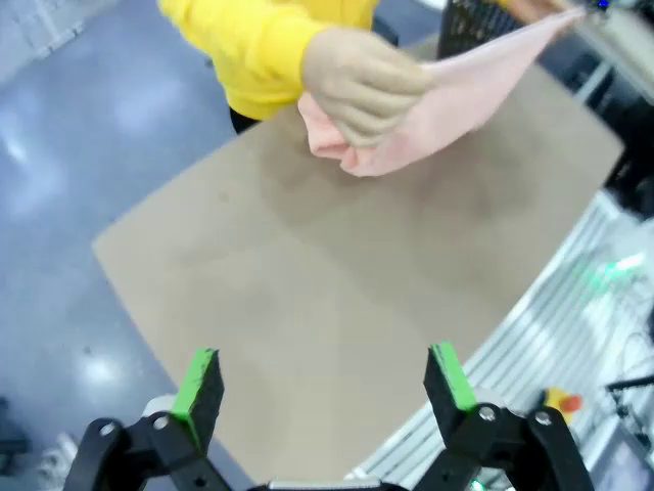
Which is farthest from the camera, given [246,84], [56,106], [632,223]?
[56,106]

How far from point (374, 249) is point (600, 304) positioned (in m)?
0.65

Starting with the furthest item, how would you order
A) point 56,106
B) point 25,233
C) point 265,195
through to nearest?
point 56,106 > point 25,233 > point 265,195

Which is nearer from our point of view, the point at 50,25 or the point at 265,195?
the point at 265,195

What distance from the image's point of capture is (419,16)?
226.5cm

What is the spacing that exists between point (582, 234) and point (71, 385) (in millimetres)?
1985

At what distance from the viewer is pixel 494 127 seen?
0.76 meters

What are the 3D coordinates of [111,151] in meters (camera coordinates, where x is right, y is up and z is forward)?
(-1.154, 0.533, 1.717)

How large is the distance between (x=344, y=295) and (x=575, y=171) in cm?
63.6

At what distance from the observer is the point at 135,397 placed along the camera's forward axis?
130.7 cm

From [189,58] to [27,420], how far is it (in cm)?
222.3

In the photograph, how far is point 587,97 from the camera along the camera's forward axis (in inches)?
52.39

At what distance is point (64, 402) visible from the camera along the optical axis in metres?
1.26

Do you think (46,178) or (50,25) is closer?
(46,178)

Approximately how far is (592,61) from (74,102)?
3.21 meters

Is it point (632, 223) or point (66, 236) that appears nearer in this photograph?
point (632, 223)

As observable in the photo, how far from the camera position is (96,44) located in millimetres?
2056

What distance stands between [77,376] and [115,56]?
2032 millimetres

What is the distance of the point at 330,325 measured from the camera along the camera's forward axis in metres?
0.59

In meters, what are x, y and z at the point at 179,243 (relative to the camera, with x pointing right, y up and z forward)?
(-0.261, 0.013, 0.623)

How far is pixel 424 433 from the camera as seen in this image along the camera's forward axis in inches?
25.94

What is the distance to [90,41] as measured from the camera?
2074 millimetres

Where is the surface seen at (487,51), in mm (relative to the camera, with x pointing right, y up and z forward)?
(197, 244, 379)
